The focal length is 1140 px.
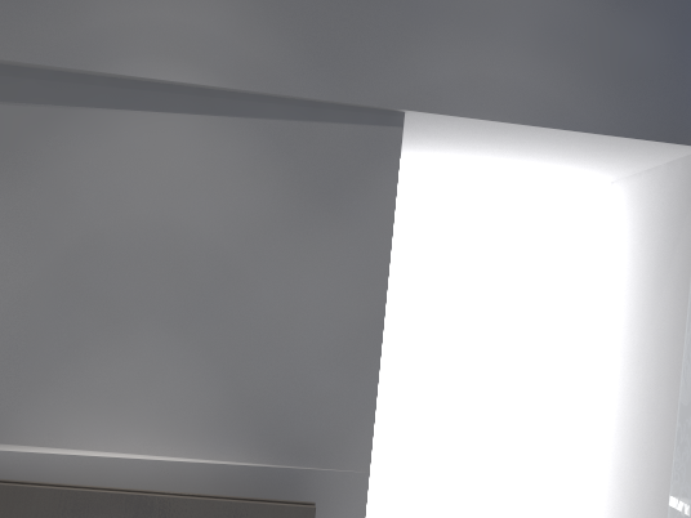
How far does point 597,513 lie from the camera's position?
14.1 ft

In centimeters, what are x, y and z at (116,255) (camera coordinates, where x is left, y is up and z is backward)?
(67, 1, -344)

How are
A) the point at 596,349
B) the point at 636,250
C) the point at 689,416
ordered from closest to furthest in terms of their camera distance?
1. the point at 689,416
2. the point at 636,250
3. the point at 596,349

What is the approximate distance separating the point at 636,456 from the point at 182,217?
1765mm

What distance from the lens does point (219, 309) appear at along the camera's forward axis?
3444 millimetres

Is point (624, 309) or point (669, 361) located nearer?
point (669, 361)

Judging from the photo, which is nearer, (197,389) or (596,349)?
(197,389)

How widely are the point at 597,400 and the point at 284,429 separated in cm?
158

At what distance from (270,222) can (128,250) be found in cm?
42

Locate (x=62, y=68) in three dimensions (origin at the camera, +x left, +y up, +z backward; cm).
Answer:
(81, 55, -341)

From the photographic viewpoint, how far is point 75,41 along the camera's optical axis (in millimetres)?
3388

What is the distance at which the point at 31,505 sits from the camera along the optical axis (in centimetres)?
318

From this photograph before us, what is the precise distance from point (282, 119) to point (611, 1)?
1077 mm

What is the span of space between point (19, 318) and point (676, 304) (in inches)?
80.4

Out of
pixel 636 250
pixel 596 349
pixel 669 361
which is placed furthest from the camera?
pixel 596 349

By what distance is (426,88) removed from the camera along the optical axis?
11.4 ft

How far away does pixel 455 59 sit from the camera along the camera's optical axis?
137 inches

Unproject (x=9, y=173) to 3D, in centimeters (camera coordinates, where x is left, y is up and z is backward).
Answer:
(97, 25, -343)

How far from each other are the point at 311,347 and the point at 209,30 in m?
0.98

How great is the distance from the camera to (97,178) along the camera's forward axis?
3.44 m

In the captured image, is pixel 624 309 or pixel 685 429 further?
pixel 624 309

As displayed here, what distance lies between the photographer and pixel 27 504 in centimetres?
318

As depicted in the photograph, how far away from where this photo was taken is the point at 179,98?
3.46 meters
